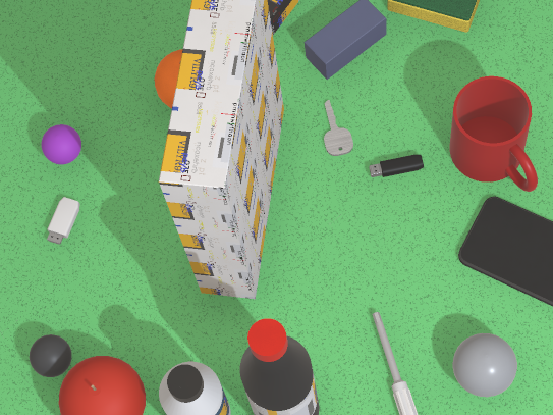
Q1. how far away is the block at (345, 38) from the bottle at (279, 381)
(Unit: feet) Digits only.
A1. 1.3

Q2. For my depth test, please say which of the block at (345, 38) and the bottle at (279, 381) is the farther object.
A2. block

Q3. I'm wondering how far the screwdriver at (400, 391) is from the spot at (167, 70). (Unit: feet) Digits only.
A3. 1.3

Q4. Could you tell me how far apart the spot at (69, 151) and the spot at (252, 368) really are in feet? Digits only.
A4. 1.2

Q5. Tell me the distance from the viewpoint to the screwdriver at (400, 391). (Unit: feet) Digits only.
A5. 4.3

